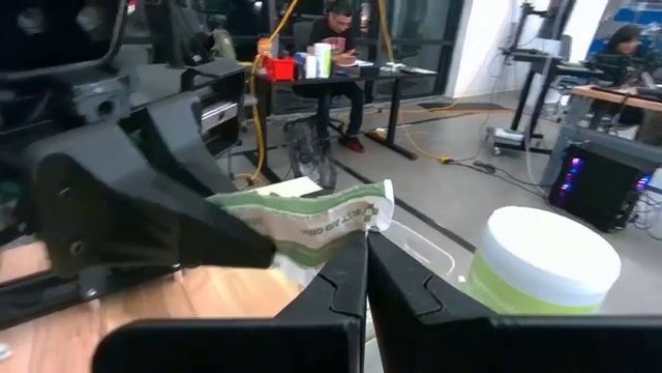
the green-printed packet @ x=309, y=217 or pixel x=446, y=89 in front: The green-printed packet @ x=309, y=217
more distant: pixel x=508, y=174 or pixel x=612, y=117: Pixel x=508, y=174
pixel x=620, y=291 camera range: 177 cm
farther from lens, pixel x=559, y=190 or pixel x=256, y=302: Pixel x=559, y=190
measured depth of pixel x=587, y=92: 237 cm
